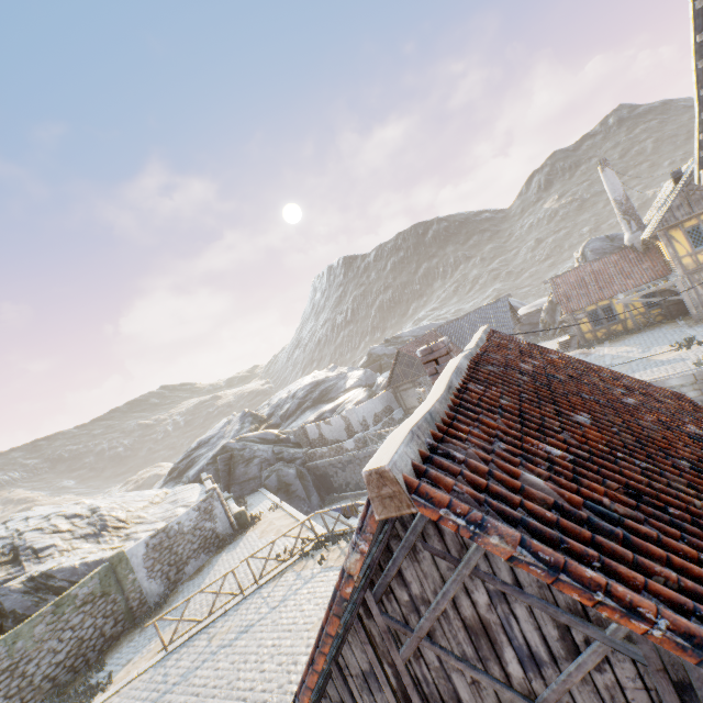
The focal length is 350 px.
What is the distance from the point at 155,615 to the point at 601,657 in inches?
773

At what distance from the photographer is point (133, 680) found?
11.9m

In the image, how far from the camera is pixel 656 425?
189 inches

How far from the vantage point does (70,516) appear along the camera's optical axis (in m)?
23.7

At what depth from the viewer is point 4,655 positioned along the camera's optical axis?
12555 millimetres

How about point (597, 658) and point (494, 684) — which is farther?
point (494, 684)

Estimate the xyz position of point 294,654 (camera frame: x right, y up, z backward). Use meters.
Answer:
(-1.57, -8.39, -9.74)

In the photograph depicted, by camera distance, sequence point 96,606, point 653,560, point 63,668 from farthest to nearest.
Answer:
point 96,606 → point 63,668 → point 653,560

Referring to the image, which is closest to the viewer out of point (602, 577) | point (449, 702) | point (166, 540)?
point (602, 577)

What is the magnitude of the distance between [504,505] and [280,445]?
3246cm

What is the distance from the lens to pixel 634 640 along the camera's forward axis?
7.70ft

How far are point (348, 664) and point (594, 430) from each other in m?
3.59

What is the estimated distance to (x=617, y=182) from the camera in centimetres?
2522

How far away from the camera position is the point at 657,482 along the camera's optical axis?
316 centimetres

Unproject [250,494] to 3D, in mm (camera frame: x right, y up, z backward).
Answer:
(-8404, -11986, -29391)

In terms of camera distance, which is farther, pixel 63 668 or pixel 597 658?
pixel 63 668

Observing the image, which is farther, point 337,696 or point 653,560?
point 337,696

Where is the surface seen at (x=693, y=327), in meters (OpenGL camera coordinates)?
(19.86, 1.37, -20.41)

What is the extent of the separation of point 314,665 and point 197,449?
4079 centimetres

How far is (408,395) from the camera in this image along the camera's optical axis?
30484 millimetres

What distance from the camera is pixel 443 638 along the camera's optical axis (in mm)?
2986

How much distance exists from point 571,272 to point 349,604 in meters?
31.8

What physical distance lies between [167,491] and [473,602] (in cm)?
3607
